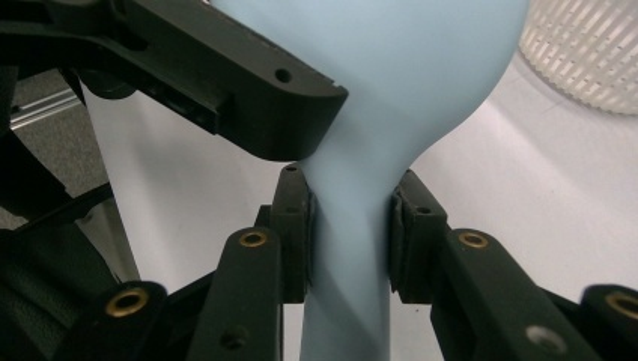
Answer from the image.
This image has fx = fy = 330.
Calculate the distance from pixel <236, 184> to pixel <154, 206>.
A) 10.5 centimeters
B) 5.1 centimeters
B
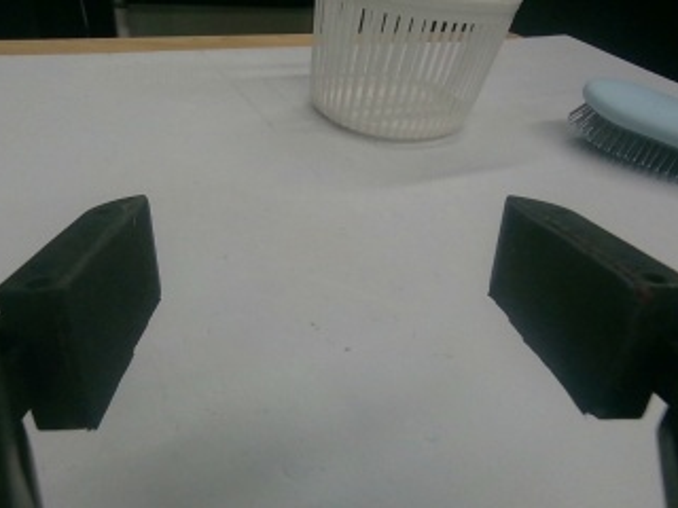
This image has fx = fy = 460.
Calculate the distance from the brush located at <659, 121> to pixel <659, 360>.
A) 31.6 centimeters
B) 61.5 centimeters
A
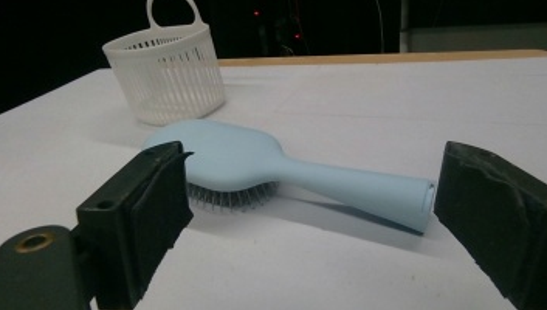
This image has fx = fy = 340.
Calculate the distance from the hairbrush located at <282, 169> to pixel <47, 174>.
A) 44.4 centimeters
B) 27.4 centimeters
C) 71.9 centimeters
B
